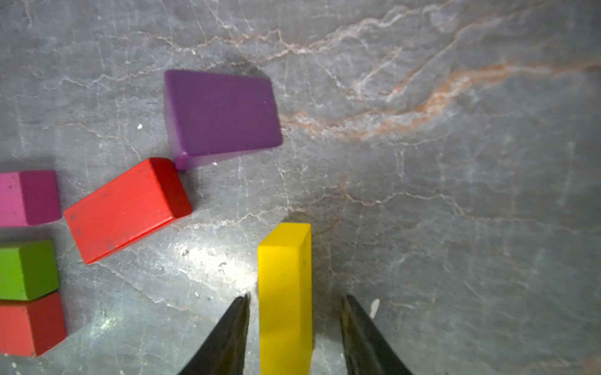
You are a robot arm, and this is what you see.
What lateral correction lines the TCP up with the purple block seen at (222, 121) in meters?
left 0.029
What depth would a depth sensor at the camera report for the purple block seen at (222, 121) in meters? Leave out the unit.
0.083
Compute the up-down displacement of the purple block seen at (222, 121) from the gripper's pointing axis in the gripper's frame. Report lengths in meters.
up 0.072
